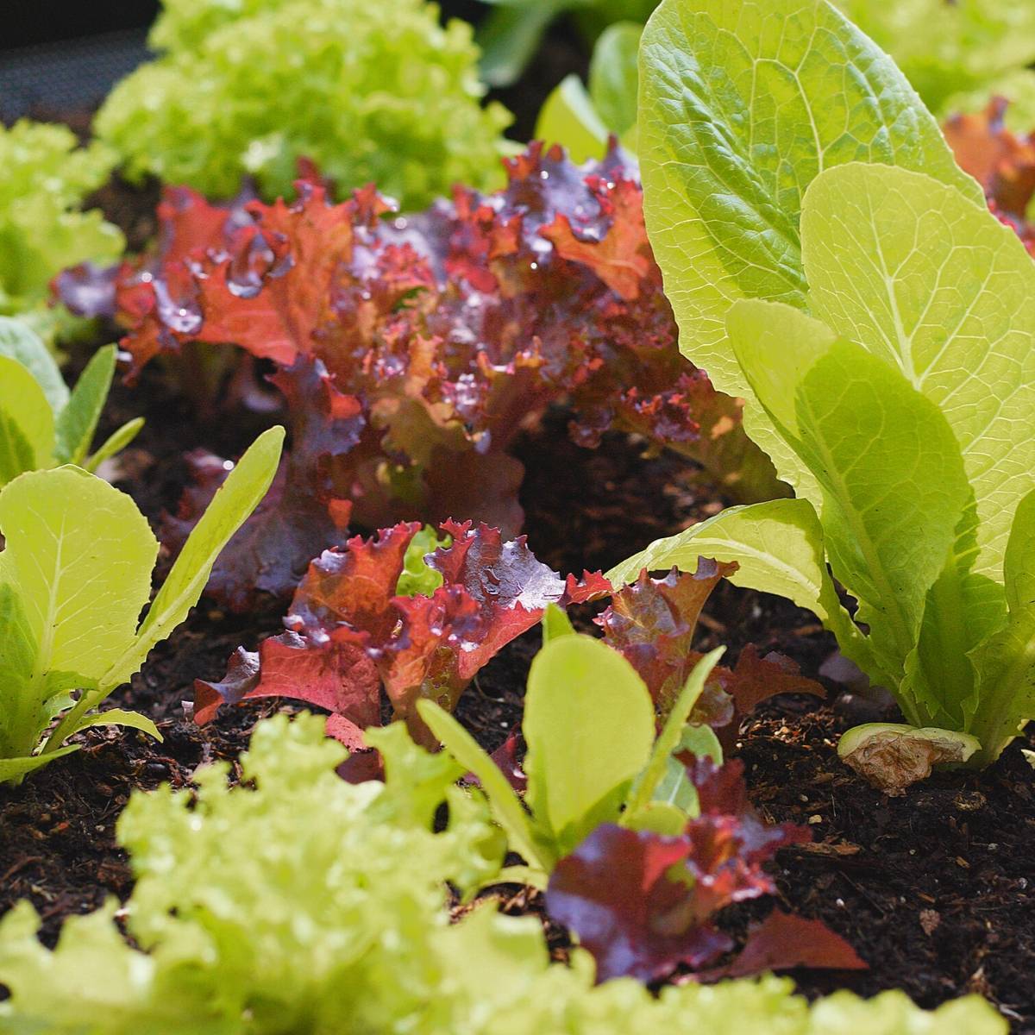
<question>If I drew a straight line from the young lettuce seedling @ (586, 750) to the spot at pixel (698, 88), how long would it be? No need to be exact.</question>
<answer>18 centimetres</answer>
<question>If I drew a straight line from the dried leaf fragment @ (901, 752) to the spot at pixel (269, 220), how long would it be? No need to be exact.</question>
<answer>26 centimetres</answer>
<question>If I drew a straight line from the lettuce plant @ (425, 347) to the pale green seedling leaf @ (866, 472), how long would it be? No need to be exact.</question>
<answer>16 centimetres</answer>
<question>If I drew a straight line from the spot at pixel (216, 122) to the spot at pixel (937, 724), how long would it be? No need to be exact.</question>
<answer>43 centimetres</answer>
